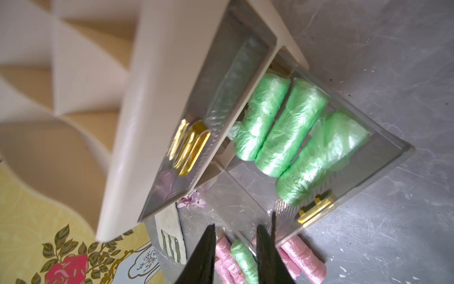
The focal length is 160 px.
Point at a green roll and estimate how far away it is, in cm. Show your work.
Location: (308, 101)
Edges: (276, 122), (305, 137)
Apparent size = √((305 - 276)² + (137 - 122)²) = 33 px
Physical size ≈ 3.4 cm
Depth = focal length × physical size / apparent size = 160 × 3.4 / 33 = 16.5 cm
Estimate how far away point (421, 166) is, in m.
0.21
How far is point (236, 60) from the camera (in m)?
0.10
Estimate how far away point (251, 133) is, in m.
0.19
